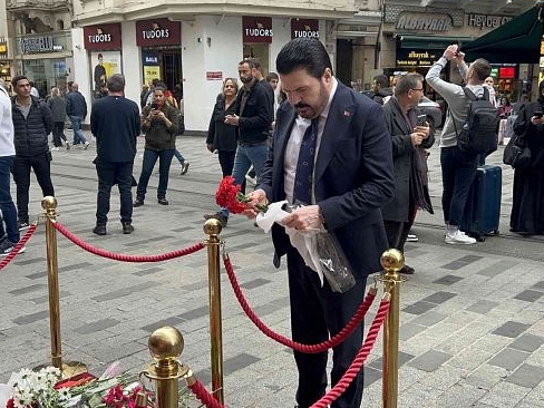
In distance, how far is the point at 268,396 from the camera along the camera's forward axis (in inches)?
145

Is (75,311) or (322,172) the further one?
(75,311)

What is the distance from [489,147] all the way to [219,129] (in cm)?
369

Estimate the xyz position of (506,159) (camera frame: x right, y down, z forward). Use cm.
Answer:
(264, -50, 746)

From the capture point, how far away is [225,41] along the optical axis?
22.0 meters

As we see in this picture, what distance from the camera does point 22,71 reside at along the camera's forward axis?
29.4 m

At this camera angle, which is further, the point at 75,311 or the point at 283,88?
the point at 75,311

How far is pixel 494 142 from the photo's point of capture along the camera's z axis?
6.67 metres

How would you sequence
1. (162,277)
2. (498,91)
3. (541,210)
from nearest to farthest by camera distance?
(162,277), (541,210), (498,91)

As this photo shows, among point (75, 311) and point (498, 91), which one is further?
point (498, 91)

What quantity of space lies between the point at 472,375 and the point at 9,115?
5.12m

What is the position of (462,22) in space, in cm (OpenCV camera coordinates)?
(811, -773, 2833)

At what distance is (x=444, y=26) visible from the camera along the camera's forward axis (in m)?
27.9

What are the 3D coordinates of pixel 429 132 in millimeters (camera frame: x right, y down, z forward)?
(1335, -609, 5606)

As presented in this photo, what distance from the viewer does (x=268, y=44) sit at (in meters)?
23.2

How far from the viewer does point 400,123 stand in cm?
553

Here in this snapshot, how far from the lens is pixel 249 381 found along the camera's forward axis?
12.7 ft

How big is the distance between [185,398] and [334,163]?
134 cm

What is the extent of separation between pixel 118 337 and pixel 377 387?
1.87m

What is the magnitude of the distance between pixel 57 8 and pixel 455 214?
24410 mm

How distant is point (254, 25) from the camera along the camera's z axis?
2251 cm

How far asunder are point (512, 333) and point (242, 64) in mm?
4792

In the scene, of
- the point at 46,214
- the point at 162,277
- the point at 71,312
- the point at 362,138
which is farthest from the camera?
the point at 162,277
